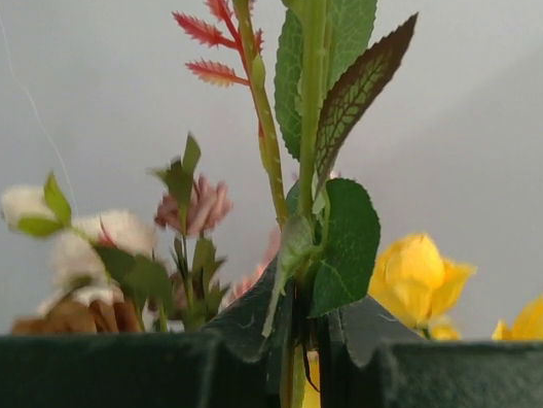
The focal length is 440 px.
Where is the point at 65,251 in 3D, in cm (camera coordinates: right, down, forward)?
(-11.9, 2.8, 27.1)

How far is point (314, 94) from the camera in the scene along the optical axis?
8.9 cm

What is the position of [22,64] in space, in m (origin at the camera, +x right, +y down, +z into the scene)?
(-0.222, -0.125, 0.419)

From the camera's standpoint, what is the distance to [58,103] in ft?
1.428

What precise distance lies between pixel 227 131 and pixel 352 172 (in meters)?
0.155

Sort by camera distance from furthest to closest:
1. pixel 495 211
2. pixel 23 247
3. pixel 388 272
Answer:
1. pixel 495 211
2. pixel 23 247
3. pixel 388 272

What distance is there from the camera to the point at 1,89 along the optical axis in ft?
1.389

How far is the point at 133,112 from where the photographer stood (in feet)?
1.475

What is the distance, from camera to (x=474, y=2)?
48.2cm

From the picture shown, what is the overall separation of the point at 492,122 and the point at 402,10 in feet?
0.607

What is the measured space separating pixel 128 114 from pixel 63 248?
0.694 feet

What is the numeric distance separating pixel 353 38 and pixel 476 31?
19.18 inches

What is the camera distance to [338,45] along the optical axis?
0.092m

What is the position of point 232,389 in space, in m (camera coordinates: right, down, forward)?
(-0.003, 0.017, 0.041)

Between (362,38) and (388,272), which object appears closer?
(362,38)

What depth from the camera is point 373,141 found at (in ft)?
1.685

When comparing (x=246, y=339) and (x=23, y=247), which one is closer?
(x=246, y=339)

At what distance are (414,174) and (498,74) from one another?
0.523 feet

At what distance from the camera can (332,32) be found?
90 mm

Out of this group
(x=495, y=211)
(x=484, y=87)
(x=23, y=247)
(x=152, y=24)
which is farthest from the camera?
(x=495, y=211)

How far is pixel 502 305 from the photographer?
2.084 feet

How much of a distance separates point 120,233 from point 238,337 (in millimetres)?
227

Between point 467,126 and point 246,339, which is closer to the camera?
point 246,339
